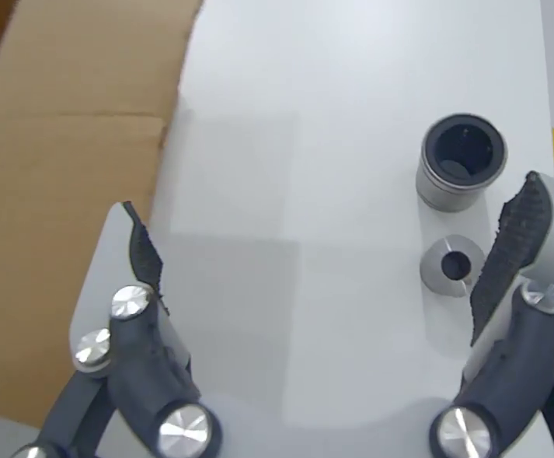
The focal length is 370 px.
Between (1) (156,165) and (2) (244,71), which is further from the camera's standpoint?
(2) (244,71)

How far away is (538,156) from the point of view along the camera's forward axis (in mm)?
249

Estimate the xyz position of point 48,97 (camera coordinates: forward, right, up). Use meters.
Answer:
(0.185, -0.109, 0.062)

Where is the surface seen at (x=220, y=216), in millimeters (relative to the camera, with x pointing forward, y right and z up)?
(329, -50, 11)

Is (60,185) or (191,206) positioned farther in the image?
(191,206)

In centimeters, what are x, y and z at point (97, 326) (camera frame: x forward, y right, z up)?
(9.1, -4.0, -2.1)

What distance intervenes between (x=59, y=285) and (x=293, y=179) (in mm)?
189

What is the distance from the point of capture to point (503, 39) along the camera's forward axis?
270 mm

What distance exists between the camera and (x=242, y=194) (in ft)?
1.070

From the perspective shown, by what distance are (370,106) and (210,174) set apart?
0.152 meters

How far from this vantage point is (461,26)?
28.4 centimetres

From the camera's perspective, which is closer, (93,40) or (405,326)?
(93,40)

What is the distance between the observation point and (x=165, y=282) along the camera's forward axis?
0.334 meters

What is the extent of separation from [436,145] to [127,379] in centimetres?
20.4

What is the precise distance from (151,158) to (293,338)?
186mm

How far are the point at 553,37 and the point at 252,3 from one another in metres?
0.948

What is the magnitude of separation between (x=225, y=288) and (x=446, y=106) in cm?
23.4

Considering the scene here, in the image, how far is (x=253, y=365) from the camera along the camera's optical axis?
0.298 m

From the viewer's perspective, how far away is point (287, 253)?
305 millimetres

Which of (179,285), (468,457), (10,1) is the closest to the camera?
(468,457)

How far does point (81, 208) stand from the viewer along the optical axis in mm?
165

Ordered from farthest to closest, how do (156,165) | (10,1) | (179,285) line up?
(179,285), (10,1), (156,165)

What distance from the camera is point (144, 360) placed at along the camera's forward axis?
8.0 centimetres
